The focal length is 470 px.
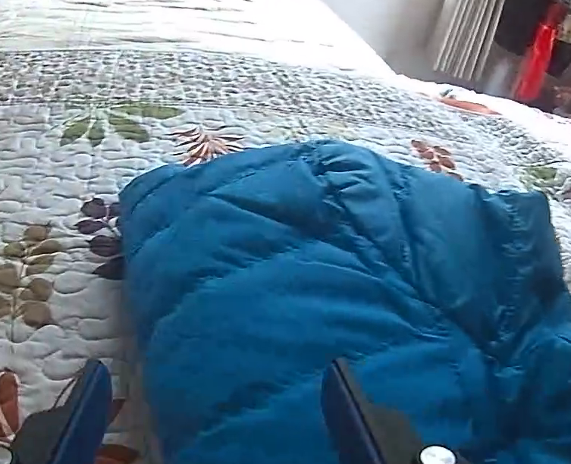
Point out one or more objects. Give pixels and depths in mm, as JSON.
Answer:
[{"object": "blue puffy quilted jacket", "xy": [338, 336], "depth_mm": 189}]

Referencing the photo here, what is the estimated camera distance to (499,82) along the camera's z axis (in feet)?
7.446

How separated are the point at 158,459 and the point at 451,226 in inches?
7.71

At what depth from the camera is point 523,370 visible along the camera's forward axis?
0.183m

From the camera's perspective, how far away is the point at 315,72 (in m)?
0.656

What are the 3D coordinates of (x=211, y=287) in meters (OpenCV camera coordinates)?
(-0.034, 0.026, 0.212)

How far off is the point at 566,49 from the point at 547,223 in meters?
2.536

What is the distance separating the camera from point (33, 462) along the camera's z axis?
0.068 meters

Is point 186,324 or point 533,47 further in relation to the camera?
point 533,47

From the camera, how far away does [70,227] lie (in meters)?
0.326

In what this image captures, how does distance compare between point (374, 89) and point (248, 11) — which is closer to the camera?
point (374, 89)

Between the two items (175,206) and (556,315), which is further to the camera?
(175,206)

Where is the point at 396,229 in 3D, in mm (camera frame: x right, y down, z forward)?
(56, -2, 231)

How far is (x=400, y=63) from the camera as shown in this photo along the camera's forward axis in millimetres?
2202

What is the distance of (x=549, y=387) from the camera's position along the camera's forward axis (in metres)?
0.170

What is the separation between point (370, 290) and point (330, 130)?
35.5cm

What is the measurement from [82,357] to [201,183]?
0.126 m

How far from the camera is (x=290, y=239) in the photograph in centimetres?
22.8
